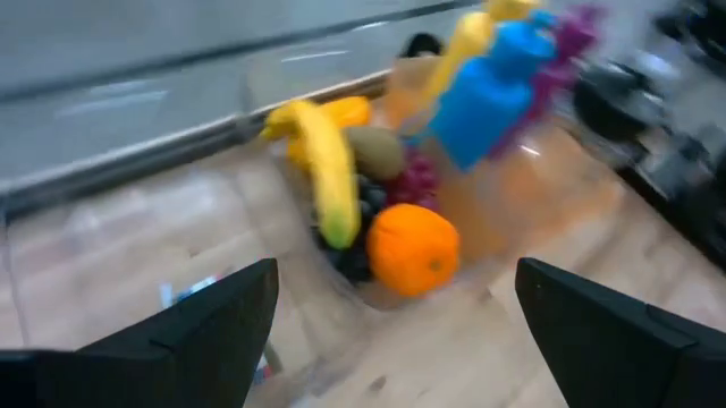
left/right distance from the fingertips to the brownish kiwi near (374, 151)
A rough figure will do. Use a full sentence. -> The horizontal offset in the image from the tool tip to the brownish kiwi near (374, 151) is 3 mm left.
Robot, how far forward along the gripper's axis is the brownish kiwi near (374, 151) from your fingertips? A rough figure will do. Use a full sentence. -> The forward offset of the brownish kiwi near (374, 151) from the gripper's fingertips along the tool axis is 233 mm.
